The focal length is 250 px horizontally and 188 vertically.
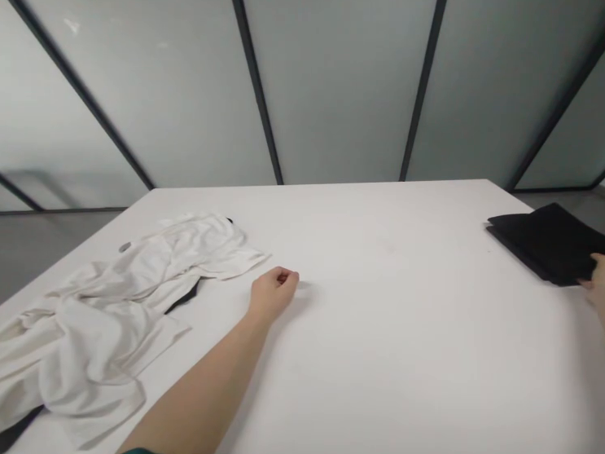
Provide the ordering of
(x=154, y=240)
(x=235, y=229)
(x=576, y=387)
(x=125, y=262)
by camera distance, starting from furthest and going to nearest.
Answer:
(x=235, y=229) > (x=154, y=240) > (x=125, y=262) > (x=576, y=387)

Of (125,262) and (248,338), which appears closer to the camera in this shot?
(248,338)

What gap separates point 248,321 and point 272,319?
0.118ft

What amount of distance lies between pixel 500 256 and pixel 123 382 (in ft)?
2.354

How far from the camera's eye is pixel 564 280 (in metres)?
0.415

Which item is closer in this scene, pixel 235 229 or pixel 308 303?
pixel 308 303

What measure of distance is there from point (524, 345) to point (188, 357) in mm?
516

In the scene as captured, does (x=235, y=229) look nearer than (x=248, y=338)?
No

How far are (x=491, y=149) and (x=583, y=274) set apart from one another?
182.5 cm

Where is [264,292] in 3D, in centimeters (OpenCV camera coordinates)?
(-5.9, 14.1, 40.6)

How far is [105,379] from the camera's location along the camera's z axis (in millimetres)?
341

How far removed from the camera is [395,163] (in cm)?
203.8

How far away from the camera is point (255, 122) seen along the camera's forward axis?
1869 millimetres

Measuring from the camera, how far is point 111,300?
0.452 metres

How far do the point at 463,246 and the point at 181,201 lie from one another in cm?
81.6

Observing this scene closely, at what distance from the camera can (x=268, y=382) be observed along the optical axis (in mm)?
318

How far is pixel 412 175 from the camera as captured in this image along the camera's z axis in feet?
6.690

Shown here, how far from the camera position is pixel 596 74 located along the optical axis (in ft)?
4.870

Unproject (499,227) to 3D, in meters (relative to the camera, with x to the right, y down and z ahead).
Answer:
(0.502, -0.001, 0.583)

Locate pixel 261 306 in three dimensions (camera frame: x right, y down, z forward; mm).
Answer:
(-61, 165, 386)

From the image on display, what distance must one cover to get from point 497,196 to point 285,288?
787 millimetres

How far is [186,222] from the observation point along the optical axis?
26.36 inches

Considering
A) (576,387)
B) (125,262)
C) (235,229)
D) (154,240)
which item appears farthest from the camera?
(235,229)
